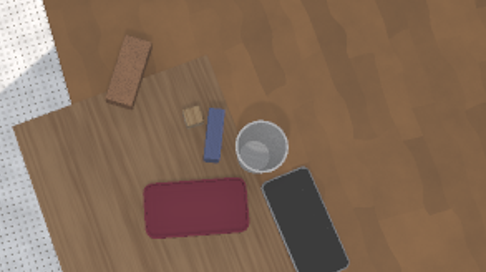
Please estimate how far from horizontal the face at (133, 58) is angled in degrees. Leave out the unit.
0
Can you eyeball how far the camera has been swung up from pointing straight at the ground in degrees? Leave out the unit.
11
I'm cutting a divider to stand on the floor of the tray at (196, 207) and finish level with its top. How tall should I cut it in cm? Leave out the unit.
1
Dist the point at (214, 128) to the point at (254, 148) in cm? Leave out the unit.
7
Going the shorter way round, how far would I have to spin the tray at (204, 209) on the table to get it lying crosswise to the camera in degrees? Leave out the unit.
5
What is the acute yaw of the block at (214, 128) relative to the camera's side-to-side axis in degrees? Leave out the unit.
84
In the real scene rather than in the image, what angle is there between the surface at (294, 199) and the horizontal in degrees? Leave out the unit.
0
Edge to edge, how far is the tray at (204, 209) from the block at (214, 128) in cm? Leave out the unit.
2
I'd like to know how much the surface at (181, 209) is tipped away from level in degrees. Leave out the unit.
0
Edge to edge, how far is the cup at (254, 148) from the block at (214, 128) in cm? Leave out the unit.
2
